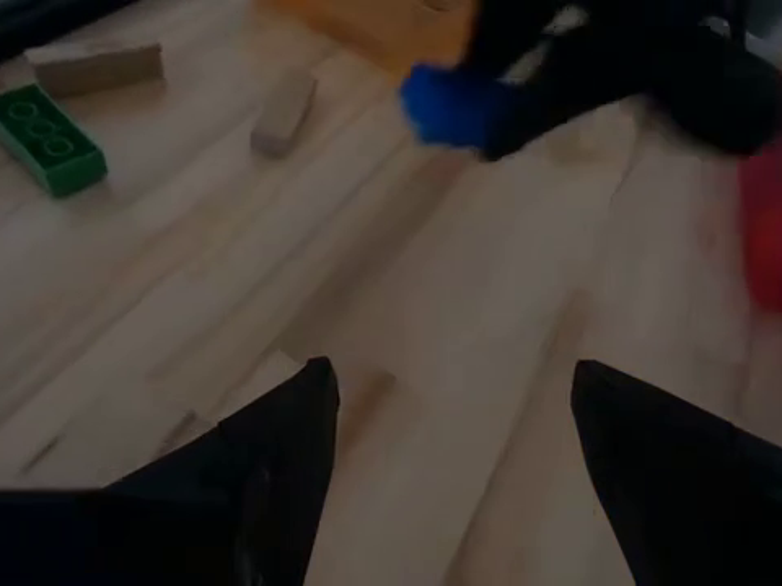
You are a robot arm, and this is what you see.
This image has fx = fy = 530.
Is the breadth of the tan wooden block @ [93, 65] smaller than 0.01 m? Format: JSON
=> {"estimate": false}
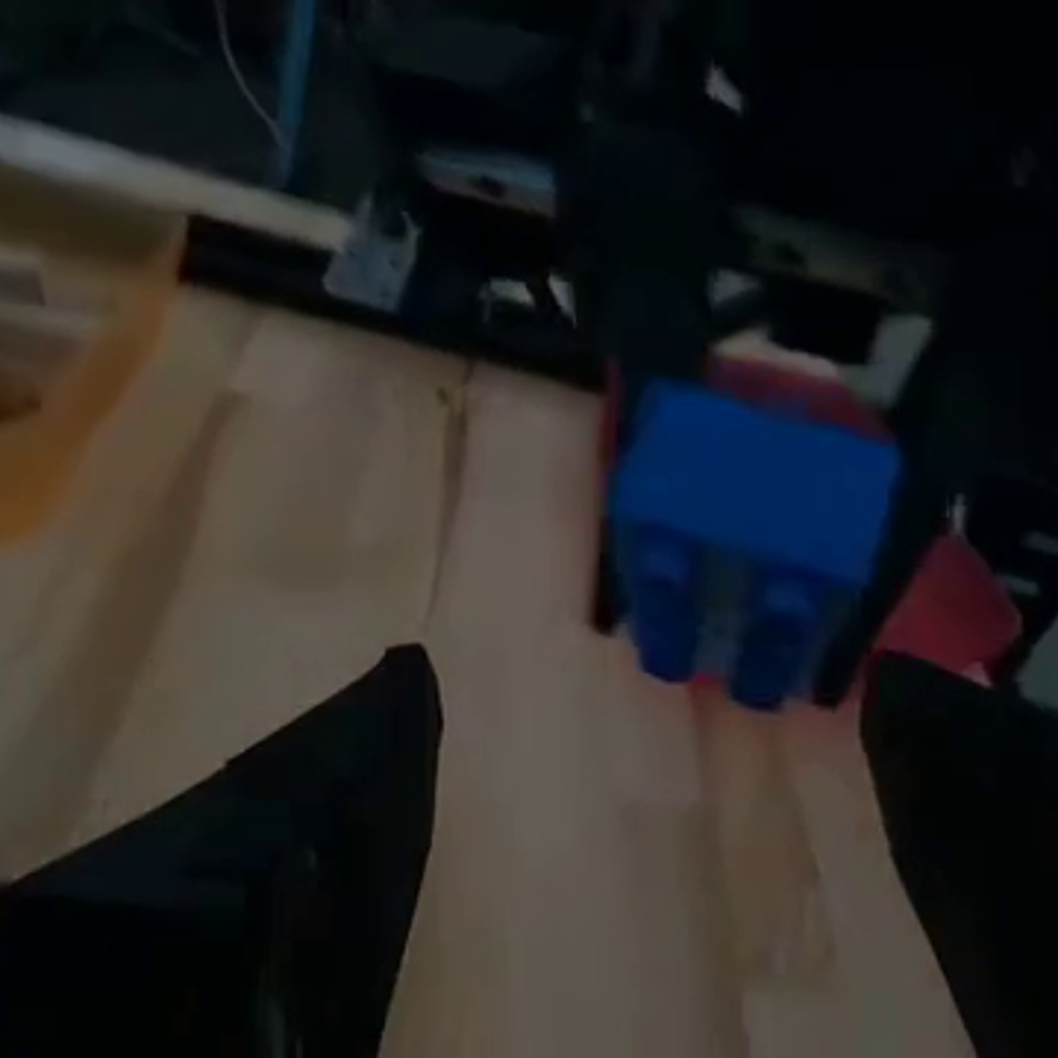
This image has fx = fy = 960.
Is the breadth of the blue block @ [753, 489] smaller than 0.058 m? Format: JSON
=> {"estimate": true}
